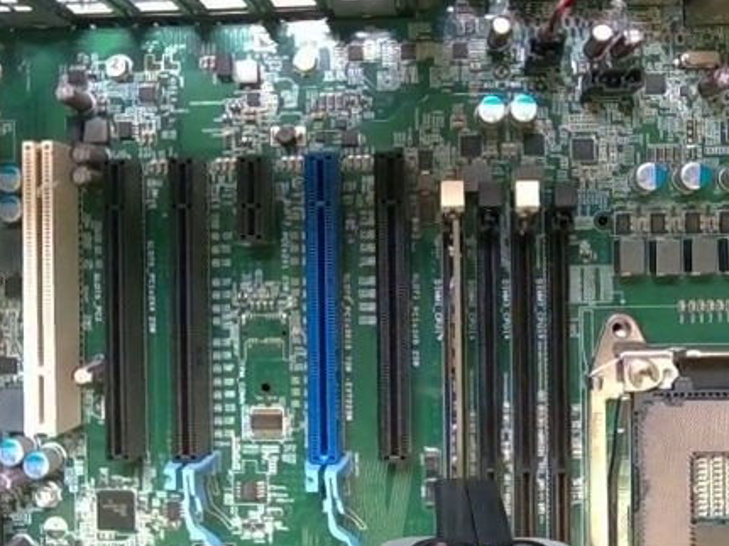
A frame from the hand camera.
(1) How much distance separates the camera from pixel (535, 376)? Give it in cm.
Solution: 19.6
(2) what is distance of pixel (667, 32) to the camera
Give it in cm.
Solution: 19.0
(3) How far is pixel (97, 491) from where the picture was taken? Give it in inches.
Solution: 8.4
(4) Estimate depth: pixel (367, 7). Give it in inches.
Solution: 7.7
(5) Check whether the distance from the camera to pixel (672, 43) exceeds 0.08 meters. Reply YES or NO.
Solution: YES
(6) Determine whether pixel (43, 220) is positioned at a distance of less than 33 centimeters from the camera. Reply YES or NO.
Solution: YES
